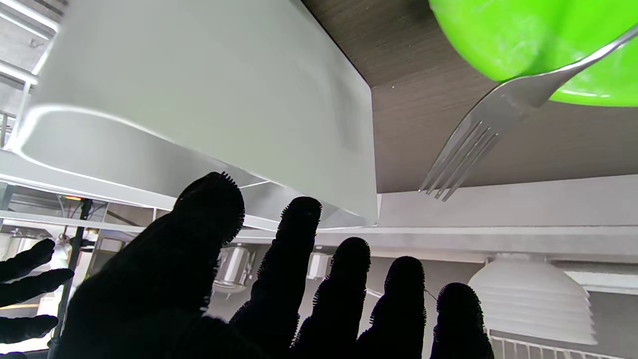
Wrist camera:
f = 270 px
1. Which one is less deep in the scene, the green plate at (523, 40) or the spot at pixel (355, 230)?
the green plate at (523, 40)
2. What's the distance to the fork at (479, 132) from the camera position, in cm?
10.6 cm
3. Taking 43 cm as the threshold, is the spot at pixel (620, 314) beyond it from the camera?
no
